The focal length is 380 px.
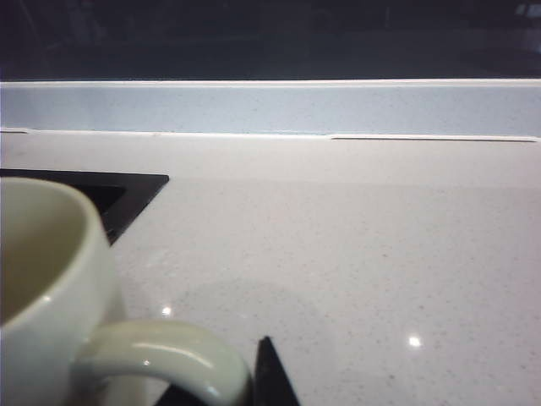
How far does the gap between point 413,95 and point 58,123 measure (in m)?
0.389

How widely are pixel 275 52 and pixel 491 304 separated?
0.303 metres

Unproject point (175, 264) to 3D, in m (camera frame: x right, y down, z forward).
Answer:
(-0.060, 0.038, 0.232)

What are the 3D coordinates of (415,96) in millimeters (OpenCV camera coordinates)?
(135, -101, 371)

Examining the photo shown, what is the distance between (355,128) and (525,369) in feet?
0.902

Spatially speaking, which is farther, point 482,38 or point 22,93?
point 22,93

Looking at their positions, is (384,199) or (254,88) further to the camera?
(254,88)

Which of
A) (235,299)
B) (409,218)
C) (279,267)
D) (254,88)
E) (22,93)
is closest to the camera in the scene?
(235,299)

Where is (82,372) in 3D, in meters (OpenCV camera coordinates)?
(-0.041, 0.036, 0.081)

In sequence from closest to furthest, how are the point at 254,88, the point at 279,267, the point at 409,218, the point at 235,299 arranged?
the point at 235,299 → the point at 279,267 → the point at 409,218 → the point at 254,88

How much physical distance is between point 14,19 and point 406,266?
0.466 m

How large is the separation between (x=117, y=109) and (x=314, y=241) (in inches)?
11.66

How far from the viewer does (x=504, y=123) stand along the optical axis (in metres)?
0.370

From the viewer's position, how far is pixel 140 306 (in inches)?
7.97

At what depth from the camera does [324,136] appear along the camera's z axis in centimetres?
40.2

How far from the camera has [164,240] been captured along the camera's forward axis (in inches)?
9.97

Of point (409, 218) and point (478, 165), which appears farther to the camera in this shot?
point (478, 165)

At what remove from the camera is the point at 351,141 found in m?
0.393

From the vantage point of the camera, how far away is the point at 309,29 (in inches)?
14.80

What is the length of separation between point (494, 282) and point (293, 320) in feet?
0.362

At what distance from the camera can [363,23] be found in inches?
14.43

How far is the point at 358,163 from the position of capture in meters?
0.345

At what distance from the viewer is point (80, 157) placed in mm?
380
